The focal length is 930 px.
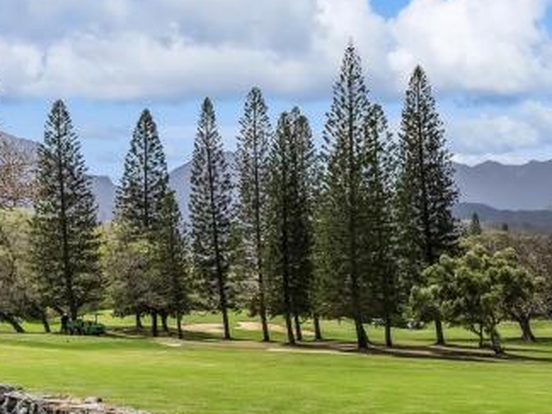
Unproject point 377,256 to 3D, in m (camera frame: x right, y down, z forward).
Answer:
(6.81, 3.32, 62.06)

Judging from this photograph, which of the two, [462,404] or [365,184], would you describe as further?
[365,184]

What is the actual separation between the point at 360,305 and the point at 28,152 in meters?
27.8

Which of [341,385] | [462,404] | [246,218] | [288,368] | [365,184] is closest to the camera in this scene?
[462,404]

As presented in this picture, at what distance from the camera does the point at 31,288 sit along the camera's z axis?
73.2 meters

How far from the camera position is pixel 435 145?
66691 millimetres

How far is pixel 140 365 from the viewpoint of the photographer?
30926 millimetres

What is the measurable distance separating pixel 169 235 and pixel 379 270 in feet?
59.6

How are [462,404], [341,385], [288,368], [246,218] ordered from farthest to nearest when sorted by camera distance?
[246,218] > [288,368] > [341,385] > [462,404]

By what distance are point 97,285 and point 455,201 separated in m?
28.6

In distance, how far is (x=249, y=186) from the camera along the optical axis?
72.4 meters

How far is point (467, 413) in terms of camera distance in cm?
2023

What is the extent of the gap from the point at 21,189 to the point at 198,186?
42191 mm

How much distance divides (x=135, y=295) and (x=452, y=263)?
1037 inches

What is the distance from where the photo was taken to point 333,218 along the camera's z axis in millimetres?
60738

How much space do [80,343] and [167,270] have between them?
904 inches

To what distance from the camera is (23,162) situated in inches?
1212

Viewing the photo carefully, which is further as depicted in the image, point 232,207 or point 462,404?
point 232,207

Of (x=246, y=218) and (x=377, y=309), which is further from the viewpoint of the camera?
(x=246, y=218)

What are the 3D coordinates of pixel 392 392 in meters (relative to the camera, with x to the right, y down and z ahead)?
(3.11, 4.94, 24.50)

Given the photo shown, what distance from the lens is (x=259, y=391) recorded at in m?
23.1

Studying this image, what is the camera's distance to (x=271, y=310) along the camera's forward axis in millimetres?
73577

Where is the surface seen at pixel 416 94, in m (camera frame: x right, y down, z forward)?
(10.13, -8.08, 66.83)
